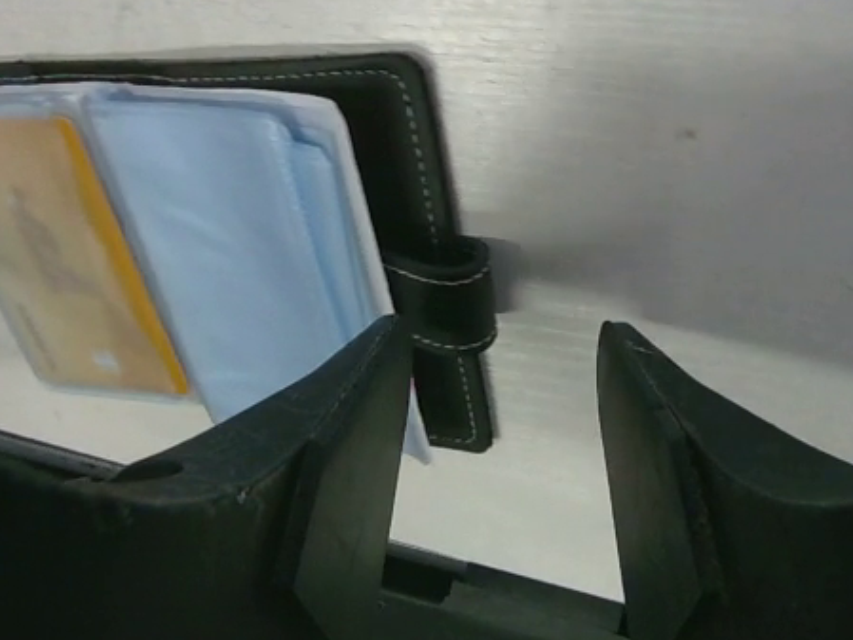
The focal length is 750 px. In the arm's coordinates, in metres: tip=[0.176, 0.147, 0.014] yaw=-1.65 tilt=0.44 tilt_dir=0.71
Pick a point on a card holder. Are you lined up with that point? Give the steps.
Card holder: pixel (437, 268)
Where the gripper would land: (528, 283)
Offset right in the image ≈ -0.016 m
Offset up in the image ≈ 0.008 m
Image right, in the arm's axes = (cos(yaw), sin(yaw)) = (cos(-1.65), sin(-1.65)) = (-0.079, -0.997)
Image up, in the arm's axes = (-sin(yaw), cos(yaw)) = (0.997, -0.079)
Move = offset right × image right + offset up × image up = -0.016 × (-0.079, -0.997) + 0.008 × (0.997, -0.079) = (0.009, 0.015) m
Target = tip + move = (0.176, 0.147) + (0.009, 0.015) = (0.185, 0.162) m
Length of the move = √(0.009² + 0.015²) = 0.017 m
Lined up (within 0.02 m)? 0.017 < 0.02, so yes
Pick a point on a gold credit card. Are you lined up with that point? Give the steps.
Gold credit card: pixel (16, 183)
Where the gripper would land: (528, 283)
Offset right in the image ≈ -0.134 m
Offset up in the image ≈ 0.006 m
Image right, in the arm's axes = (cos(yaw), sin(yaw)) = (cos(-1.65), sin(-1.65)) = (-0.079, -0.997)
Image up, in the arm's axes = (-sin(yaw), cos(yaw)) = (0.997, -0.079)
Move = offset right × image right + offset up × image up = -0.134 × (-0.079, -0.997) + 0.006 × (0.997, -0.079) = (0.017, 0.133) m
Target = tip + move = (0.176, 0.147) + (0.017, 0.133) = (0.193, 0.280) m
Length of the move = √(0.017² + 0.133²) = 0.134 m
Lined up (within 0.02 m)? 0.134 ≥ 0.02, so no
